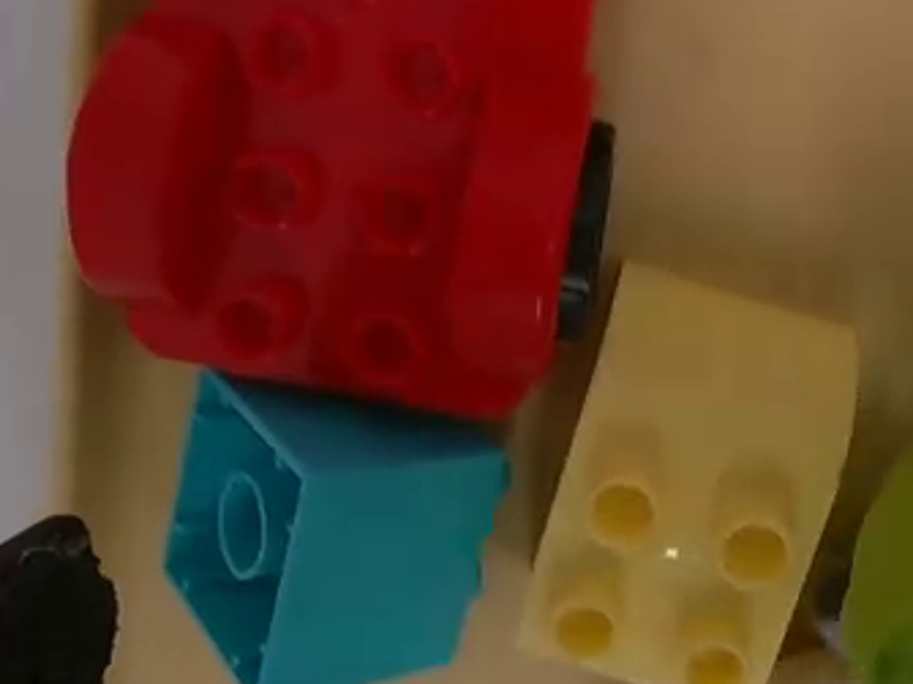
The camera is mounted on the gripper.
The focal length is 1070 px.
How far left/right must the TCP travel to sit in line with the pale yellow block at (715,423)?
1.8 centimetres right

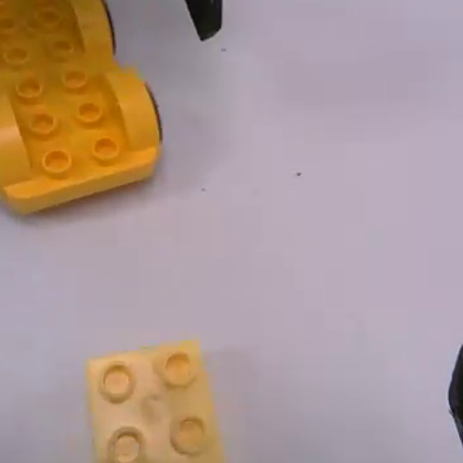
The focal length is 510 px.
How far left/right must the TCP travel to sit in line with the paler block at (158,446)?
1.2 centimetres left

